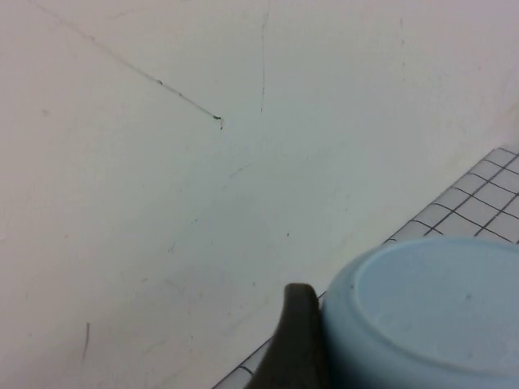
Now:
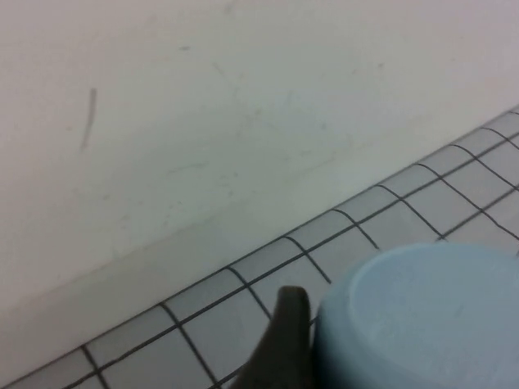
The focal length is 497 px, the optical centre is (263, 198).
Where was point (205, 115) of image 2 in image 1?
[159, 313]
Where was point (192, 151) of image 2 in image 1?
[153, 337]
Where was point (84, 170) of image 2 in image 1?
[79, 375]
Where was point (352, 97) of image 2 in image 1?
[269, 263]
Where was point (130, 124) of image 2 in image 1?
[107, 337]
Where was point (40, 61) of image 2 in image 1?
[45, 325]
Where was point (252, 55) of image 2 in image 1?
[185, 269]
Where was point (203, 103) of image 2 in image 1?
[156, 307]
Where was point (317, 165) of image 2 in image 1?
[253, 312]
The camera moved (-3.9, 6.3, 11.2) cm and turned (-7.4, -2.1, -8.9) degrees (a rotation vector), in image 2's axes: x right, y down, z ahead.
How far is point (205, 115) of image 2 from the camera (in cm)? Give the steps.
Match in image 1: (159, 313)
Lens distortion: small
Corrected for the turn = (159, 313) rotated by (7.4, 2.1, 8.9) degrees = (168, 231)
Parallax in y = 231 - 115 = 116 px
Pixels from centre = 231 - 198 = 33 px
Depth = (focal length * move down - pixels from centre * move ahead) / parallax = (497 * 6.3 - 33 * 11.2) / 116 = (3131.1 - 369.6) / 116 = 2761.5 / 116 = 23.8 cm
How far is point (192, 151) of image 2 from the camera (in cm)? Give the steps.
Match in image 1: (153, 337)
Lens distortion: small
Corrected for the turn = (153, 337) rotated by (7.4, 2.1, 8.9) degrees = (160, 253)
Parallax in y = 253 - 151 = 102 px
Pixels from centre = 253 - 198 = 55 px
Depth = (focal length * move down - pixels from centre * move ahead) / parallax = (497 * 6.3 - 55 * 11.2) / 102 = (3131.1 - 616) / 102 = 2515.1 / 102 = 24.7 cm
